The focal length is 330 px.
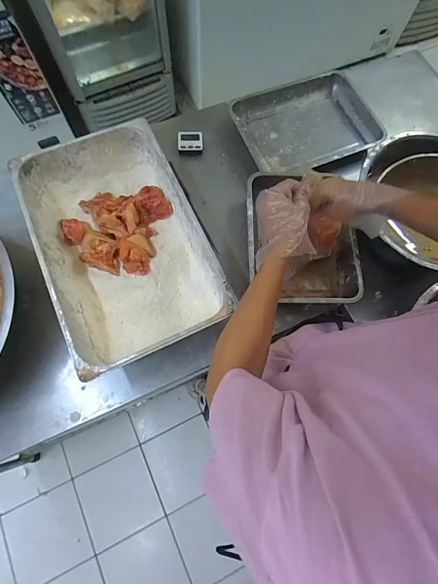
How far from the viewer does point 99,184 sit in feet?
2.886

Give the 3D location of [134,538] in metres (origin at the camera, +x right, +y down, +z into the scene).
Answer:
(-0.368, 1.080, 1.450)

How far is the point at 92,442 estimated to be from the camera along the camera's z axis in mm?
1548

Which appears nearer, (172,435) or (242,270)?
(242,270)

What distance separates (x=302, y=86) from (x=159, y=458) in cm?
160.8

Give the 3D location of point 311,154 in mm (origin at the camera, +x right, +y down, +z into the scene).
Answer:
(265, -394, 920)

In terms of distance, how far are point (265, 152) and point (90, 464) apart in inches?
59.96

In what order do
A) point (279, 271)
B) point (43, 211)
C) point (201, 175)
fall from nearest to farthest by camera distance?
point (279, 271) → point (43, 211) → point (201, 175)

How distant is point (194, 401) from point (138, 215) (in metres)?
1.088

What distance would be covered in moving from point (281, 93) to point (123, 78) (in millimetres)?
1273

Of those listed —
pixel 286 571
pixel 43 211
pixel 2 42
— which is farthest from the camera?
pixel 2 42

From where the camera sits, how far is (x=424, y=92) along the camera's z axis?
1104 millimetres

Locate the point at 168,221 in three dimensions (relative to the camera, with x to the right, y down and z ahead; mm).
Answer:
(-130, -183, 845)

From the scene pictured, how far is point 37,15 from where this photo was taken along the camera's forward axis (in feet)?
4.735

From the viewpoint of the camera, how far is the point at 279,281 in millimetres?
480

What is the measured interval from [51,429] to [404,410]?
72.5cm

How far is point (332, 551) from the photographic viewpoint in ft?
0.493

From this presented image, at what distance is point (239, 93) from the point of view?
7.822 ft

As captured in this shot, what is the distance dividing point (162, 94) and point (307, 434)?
2.229m

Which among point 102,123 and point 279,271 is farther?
point 102,123

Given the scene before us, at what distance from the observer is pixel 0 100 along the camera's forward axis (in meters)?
1.544

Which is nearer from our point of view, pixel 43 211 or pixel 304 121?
pixel 43 211

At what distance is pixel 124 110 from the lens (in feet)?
6.438
